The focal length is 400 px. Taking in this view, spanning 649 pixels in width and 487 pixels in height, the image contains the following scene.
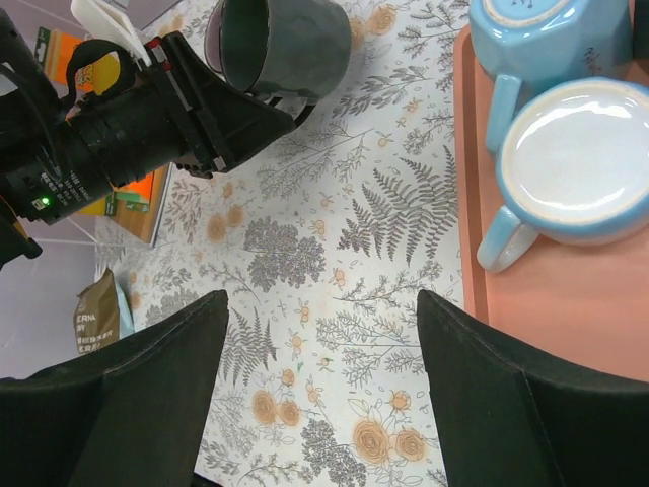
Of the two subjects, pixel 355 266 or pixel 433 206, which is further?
pixel 355 266

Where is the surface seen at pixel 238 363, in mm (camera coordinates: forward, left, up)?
(502, 109, -146)

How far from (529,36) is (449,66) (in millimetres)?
164

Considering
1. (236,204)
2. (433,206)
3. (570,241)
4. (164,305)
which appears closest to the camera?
(570,241)

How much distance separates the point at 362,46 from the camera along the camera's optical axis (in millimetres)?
407

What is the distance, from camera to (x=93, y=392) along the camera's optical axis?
6.5cm

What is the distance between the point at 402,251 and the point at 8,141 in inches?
11.80

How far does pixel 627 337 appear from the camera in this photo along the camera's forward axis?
0.255 metres

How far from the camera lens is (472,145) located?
0.310 metres

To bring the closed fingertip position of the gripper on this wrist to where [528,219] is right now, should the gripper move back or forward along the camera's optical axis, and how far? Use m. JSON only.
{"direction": "forward", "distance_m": 0.063}

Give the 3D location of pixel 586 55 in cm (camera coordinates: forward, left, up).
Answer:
(20.3, -13.5, 9.9)

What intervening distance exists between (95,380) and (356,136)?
1.225 feet

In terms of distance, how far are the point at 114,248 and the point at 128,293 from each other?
9.8 centimetres

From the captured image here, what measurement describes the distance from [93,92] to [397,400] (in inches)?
13.68

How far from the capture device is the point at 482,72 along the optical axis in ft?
1.033

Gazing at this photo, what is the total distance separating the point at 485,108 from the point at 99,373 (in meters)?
0.322

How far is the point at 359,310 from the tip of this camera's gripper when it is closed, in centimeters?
25.4

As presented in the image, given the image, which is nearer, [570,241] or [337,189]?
[570,241]

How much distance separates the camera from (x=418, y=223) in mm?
362

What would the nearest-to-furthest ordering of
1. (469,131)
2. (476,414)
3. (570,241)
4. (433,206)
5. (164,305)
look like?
(476,414), (570,241), (469,131), (433,206), (164,305)

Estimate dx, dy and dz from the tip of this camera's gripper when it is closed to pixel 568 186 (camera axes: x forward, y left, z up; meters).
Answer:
(0.051, -0.125, 0.050)

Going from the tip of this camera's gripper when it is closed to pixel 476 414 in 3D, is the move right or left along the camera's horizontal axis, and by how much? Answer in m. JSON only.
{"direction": "right", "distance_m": 0.036}

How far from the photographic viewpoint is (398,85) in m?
0.381

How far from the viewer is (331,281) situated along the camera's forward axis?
1.376 ft

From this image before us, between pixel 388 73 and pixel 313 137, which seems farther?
pixel 313 137

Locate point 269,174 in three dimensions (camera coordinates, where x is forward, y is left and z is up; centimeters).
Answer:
(48.3, 6.7, 8.9)

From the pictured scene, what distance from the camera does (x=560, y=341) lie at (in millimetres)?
278
